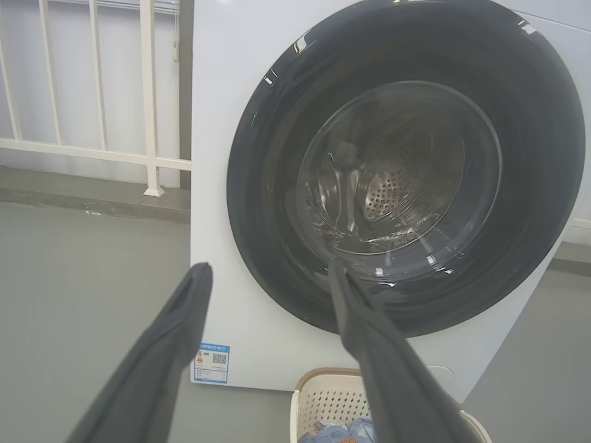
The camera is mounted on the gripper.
Query: Tell me if the door at x=538, y=154 is farther away than the white railing at x=150, y=92.
Result: No.
Query: Depth to the spot at x=578, y=272, please. Use mm. Answer in a sentence.
Result: The depth of the spot at x=578, y=272 is 1282 mm.
Query: How far is the white railing at x=150, y=92 from the door at x=538, y=154? Use mm. Answer in a sentence.
Result: Taking depth into account, the white railing at x=150, y=92 and the door at x=538, y=154 are 1071 mm apart.
Query: Given 600 mm, is the spot at x=65, y=172 nearer the camera than that?
Result: No.
Query: From the spot at x=436, y=224, how far is the spot at x=522, y=157? Use mm. Answer in a sentence.
Result: The estimated distance from the spot at x=522, y=157 to the spot at x=436, y=224 is 148 mm.
Query: How far does the camera sit from the spot at x=572, y=357? Use mm. Answer in a sentence.
Result: In camera coordinates, the spot at x=572, y=357 has a depth of 851 mm.
Query: What's the camera's distance to the spot at x=31, y=192? Use mm. Answer in a sentence.
Result: Judging by eye, the spot at x=31, y=192 is 1066 mm from the camera.
Query: From where the camera sits, does the spot at x=436, y=224 lie nearer than the spot at x=522, y=157?
Result: No.
